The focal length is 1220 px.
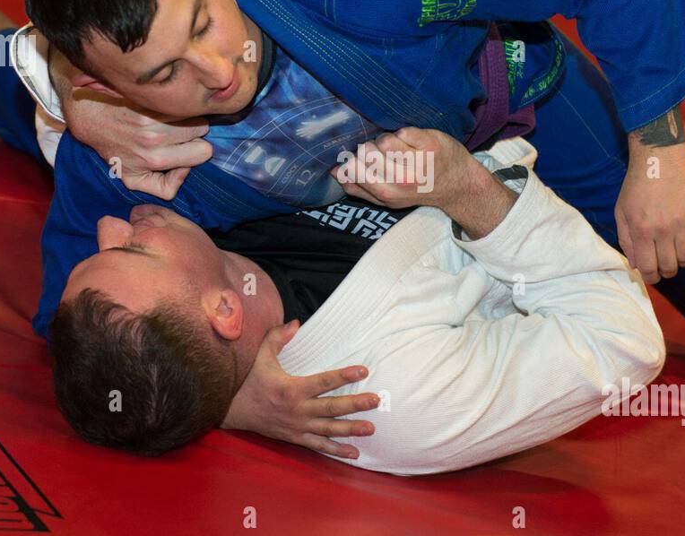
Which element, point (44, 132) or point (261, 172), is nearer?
point (261, 172)

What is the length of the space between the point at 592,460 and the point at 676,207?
1.63 feet

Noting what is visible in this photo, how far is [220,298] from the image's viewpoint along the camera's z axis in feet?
5.85

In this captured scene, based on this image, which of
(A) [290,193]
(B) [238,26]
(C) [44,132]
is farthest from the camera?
(C) [44,132]

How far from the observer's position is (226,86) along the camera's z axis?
1637 millimetres

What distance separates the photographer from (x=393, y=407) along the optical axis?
176cm

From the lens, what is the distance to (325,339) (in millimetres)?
1822

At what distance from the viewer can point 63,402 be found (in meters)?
1.76

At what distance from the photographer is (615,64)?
1786 millimetres

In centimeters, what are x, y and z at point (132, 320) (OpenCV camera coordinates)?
(-29, 7, 168)

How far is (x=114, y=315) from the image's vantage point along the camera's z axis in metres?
1.69

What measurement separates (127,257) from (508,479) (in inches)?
27.3

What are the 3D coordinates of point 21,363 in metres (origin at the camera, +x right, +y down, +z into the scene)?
(-0.52, 0.15, 2.01)

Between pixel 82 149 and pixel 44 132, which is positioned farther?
pixel 44 132

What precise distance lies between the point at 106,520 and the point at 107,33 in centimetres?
63

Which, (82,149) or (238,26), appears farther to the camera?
(82,149)

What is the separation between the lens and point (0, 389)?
1.89m

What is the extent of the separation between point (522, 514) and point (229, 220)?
665mm

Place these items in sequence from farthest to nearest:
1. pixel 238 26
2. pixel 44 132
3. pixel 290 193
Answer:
pixel 44 132
pixel 290 193
pixel 238 26

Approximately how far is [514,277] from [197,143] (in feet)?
1.76

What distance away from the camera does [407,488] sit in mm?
1858

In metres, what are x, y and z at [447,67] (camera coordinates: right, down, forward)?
(0.16, -0.31, 1.88)

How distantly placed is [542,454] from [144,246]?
754mm
